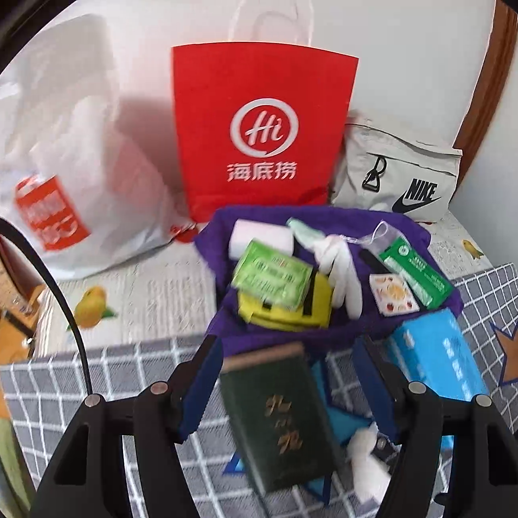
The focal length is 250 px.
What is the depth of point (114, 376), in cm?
19.7
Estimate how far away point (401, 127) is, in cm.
35.5
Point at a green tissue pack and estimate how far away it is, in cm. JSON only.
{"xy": [270, 275], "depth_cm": 24.8}
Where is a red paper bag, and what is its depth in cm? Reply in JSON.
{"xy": [261, 112], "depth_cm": 25.0}
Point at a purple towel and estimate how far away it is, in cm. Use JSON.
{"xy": [239, 337], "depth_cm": 23.0}
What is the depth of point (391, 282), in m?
0.33
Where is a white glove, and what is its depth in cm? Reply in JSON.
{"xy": [332, 254], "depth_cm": 25.5}
